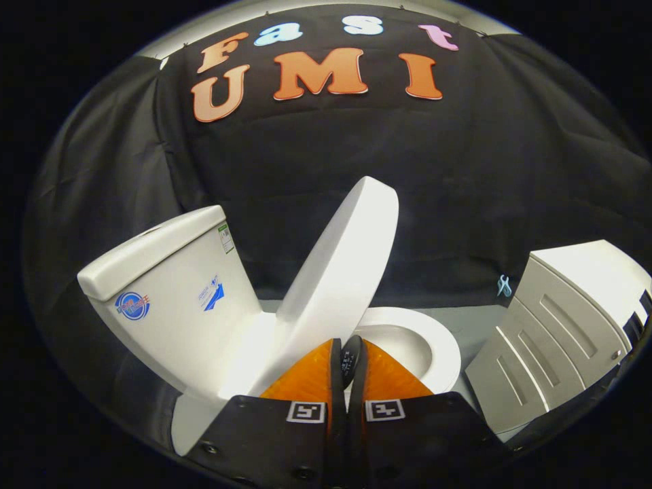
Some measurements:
Please compare the tank and the spot at (155,256) and say which is nearer to the camera. The spot at (155,256) sits closer.
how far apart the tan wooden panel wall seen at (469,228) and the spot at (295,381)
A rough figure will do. No tan wooden panel wall in view, so I can't say.
What's the range from the camera to the spot at (229,212)? A rough figure will do. Roughly 106 cm from the viewpoint.
